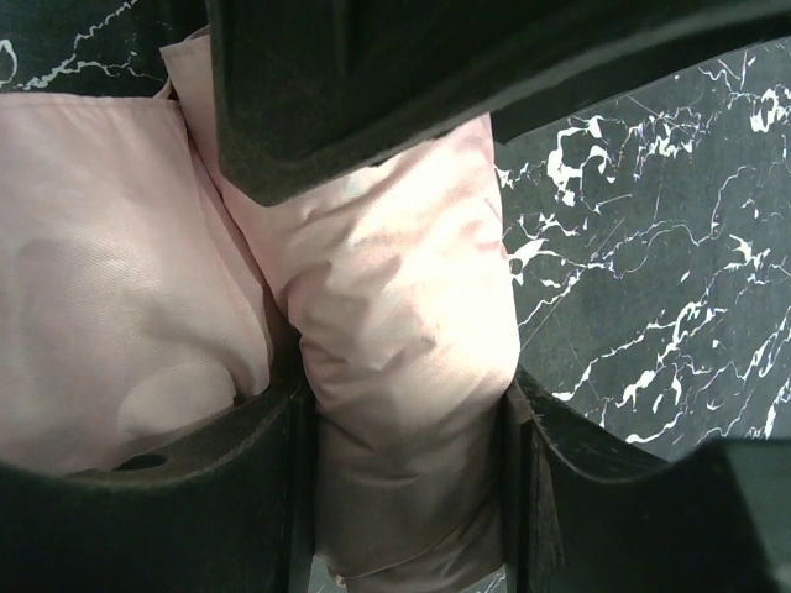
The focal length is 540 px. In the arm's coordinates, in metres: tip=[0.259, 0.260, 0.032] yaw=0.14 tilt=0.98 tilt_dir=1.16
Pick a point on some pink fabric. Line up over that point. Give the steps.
Pink fabric: pixel (99, 320)
Spot straight below the gripper: (370, 353)
Gap right in the picture ≈ -0.073 m
Gap up in the picture ≈ 0.018 m
Picture right, in the arm's axes = (cos(yaw), sin(yaw)) = (cos(0.14), sin(0.14)) = (0.990, 0.140)
Picture up, in the arm's axes = (-sin(yaw), cos(yaw)) = (-0.140, 0.990)
Move = gap right · picture right + gap up · picture up = -0.073 · (0.990, 0.140) + 0.018 · (-0.140, 0.990) = (-0.075, 0.008) m
New position = tip + move = (0.259, 0.260) + (-0.075, 0.008) = (0.184, 0.268) m
Distance to move = √((-0.075)² + 0.008²) = 0.075 m
Already lined up (within 0.02 m)? 0.075 ≥ 0.02, so no
